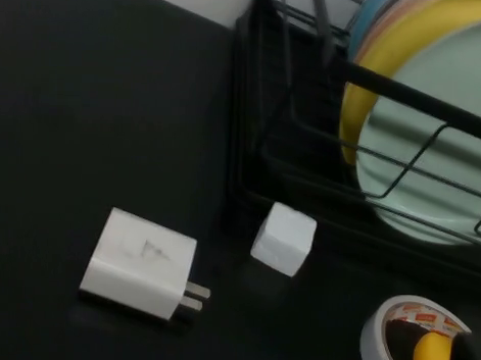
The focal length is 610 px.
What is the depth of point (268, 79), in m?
0.595
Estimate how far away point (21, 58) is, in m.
0.484
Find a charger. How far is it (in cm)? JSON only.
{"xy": [140, 264], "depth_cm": 34.5}
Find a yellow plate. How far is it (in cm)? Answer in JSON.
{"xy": [446, 14], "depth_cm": 43.5}
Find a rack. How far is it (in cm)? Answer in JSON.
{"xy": [269, 67], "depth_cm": 61.4}
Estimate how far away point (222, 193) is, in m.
0.469
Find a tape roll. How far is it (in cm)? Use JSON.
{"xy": [419, 310], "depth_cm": 43.8}
